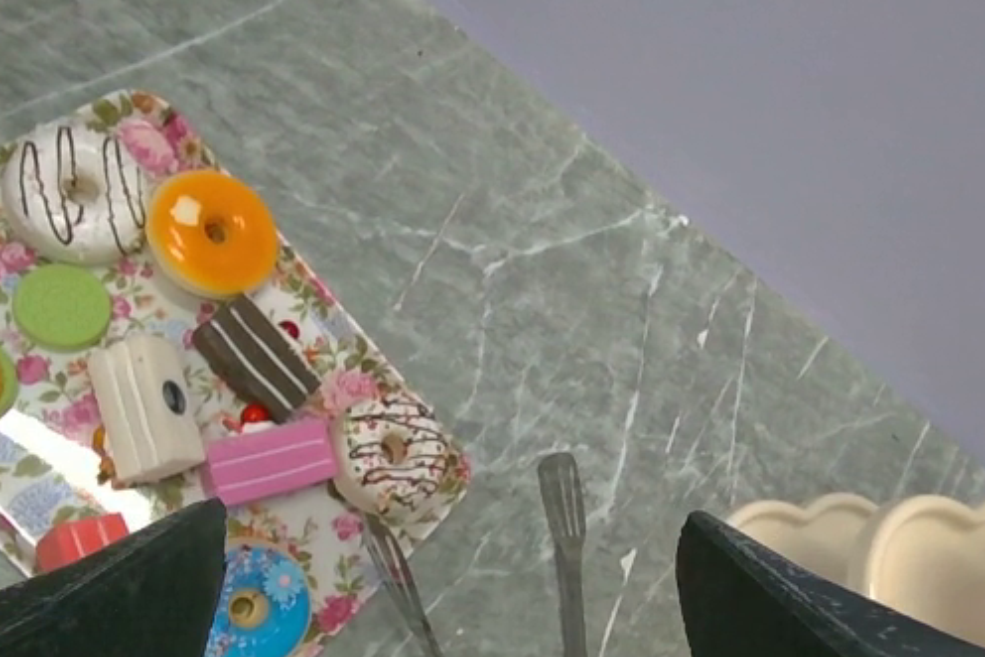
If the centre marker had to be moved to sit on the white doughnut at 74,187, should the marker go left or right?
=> Left
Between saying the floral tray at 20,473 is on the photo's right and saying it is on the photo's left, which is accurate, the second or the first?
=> The second
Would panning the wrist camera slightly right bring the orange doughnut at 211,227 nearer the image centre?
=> No
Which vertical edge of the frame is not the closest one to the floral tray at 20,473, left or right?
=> Right
